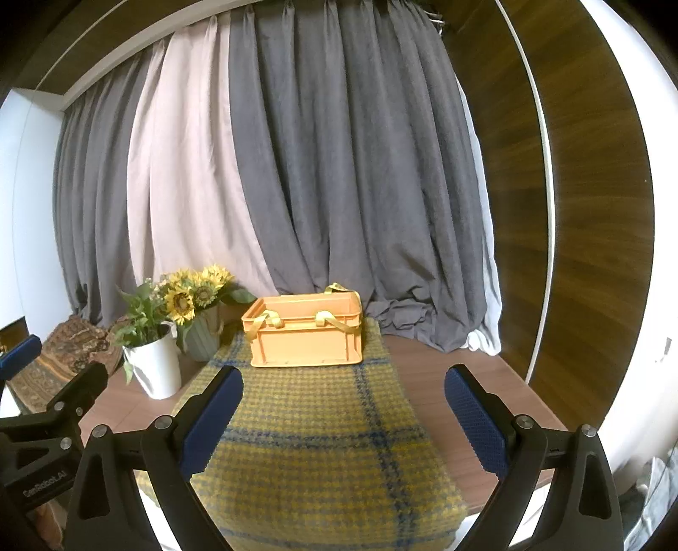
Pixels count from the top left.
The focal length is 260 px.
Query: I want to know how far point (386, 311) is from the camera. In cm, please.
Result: 82.9 centimetres
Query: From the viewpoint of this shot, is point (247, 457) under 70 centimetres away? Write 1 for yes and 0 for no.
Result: 1
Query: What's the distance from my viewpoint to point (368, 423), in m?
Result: 0.431 metres
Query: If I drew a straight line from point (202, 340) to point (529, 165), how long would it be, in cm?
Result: 92.8 centimetres
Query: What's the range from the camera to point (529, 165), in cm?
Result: 40.9 centimetres
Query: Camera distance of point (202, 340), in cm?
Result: 64.7 centimetres
